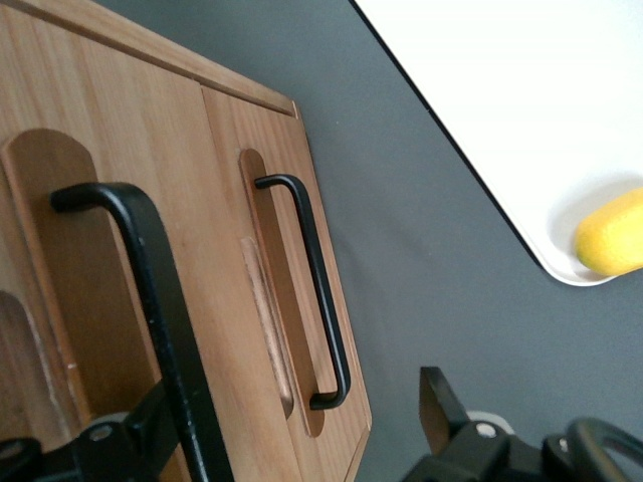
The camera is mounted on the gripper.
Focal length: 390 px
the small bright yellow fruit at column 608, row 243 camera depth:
27.8 centimeters
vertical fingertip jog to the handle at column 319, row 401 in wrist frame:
down: 7.7 centimeters
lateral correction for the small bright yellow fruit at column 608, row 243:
right
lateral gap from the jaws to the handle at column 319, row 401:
right: 0.5 centimeters
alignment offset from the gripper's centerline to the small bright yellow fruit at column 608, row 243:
right: 21.4 centimeters / up: 3.6 centimeters
